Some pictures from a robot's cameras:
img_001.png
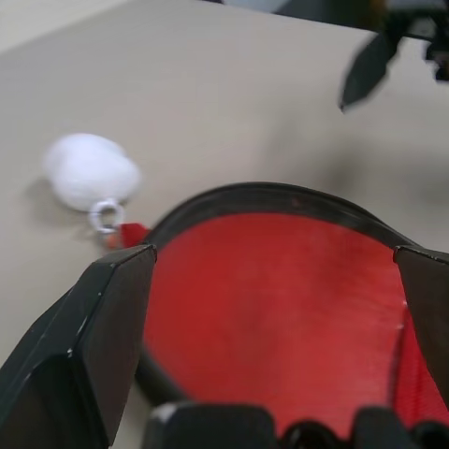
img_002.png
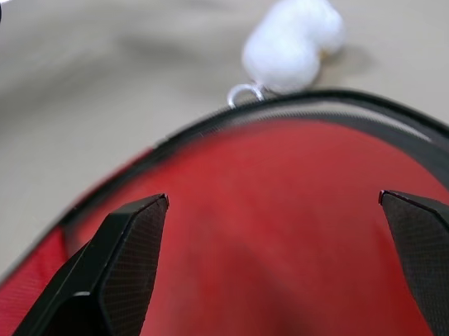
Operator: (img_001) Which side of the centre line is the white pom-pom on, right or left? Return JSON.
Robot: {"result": "left"}
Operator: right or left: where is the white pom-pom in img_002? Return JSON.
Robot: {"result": "right"}
